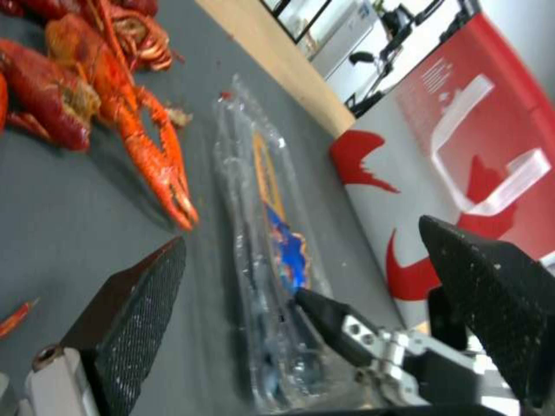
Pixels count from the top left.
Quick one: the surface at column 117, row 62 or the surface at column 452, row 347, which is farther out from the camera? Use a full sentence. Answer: Checking the surface at column 452, row 347 against the surface at column 117, row 62, the farther from the camera turns out to be the surface at column 452, row 347.
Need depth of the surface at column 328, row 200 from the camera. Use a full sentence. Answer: The distance between the lens and the surface at column 328, row 200 is 17.9 in.
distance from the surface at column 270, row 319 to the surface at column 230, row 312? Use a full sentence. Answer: The surface at column 230, row 312 lies at a distance from the surface at column 270, row 319 of about 1.2 in.
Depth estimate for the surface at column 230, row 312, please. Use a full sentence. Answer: Along the camera's viewing axis, the surface at column 230, row 312 is 8.4 in out.
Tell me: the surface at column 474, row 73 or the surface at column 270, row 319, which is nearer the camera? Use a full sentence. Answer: Comparing how far the surface at column 474, row 73 and the surface at column 270, row 319 are from the camera, the nearer is the surface at column 270, row 319.
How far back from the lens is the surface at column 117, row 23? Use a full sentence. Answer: The range from the camera to the surface at column 117, row 23 is 8.2 in.
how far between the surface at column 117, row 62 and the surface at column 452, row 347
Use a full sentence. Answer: The distance from the surface at column 117, row 62 to the surface at column 452, row 347 is 11.6 in.
